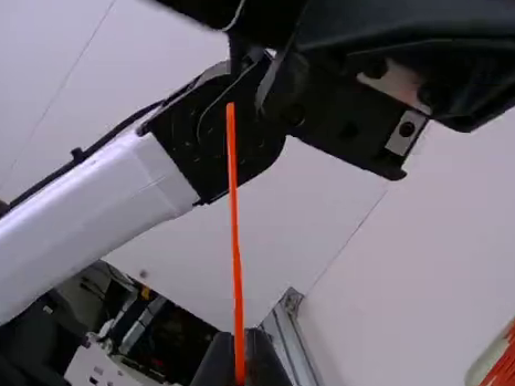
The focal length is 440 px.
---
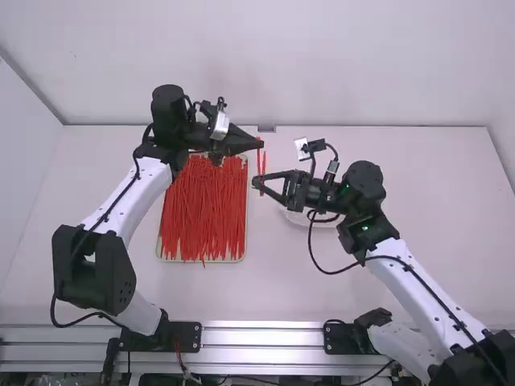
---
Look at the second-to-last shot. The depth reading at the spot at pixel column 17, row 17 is 0.694 m.
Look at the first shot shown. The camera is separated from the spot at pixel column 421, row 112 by 0.140 m.
